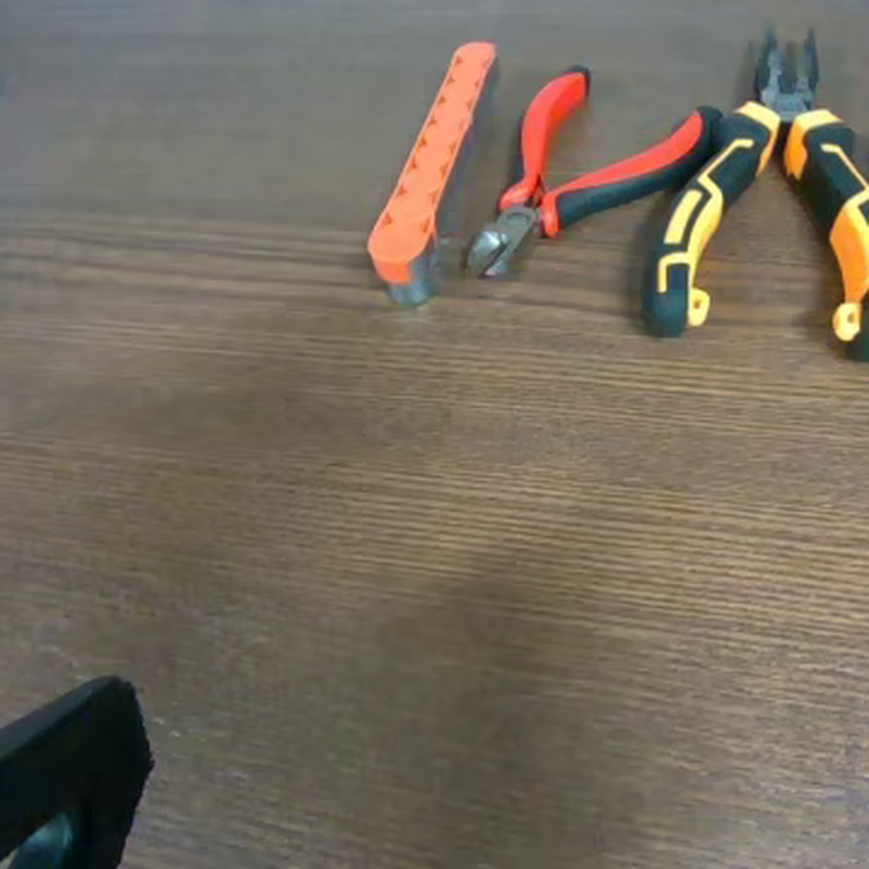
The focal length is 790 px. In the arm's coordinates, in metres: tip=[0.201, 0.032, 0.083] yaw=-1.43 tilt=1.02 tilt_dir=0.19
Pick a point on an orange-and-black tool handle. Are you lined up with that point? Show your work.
Orange-and-black tool handle: pixel (674, 302)
Spot straight below the gripper: (546, 824)
Offset right in the picture ≈ 0.042 m
Offset up in the picture ≈ 0.138 m
Picture right, in the arm's axes = (cos(yaw), sin(yaw)) = (cos(-1.43), sin(-1.43)) = (0.140, -0.990)
Picture up, in the arm's axes = (-sin(yaw), cos(yaw)) = (0.990, 0.140)
Move = offset right × picture right + offset up × picture up = 0.042 × (0.140, -0.990) + 0.138 × (0.990, 0.140) = (0.143, -0.022) m
New position = tip + move = (0.201, 0.032) + (0.143, -0.022) = (0.344, 0.010) m
Length of the move = √(0.143² + (-0.022)²) = 0.145 m
Lined up (within 0.02 m)? 0.145 ≥ 0.02, so no
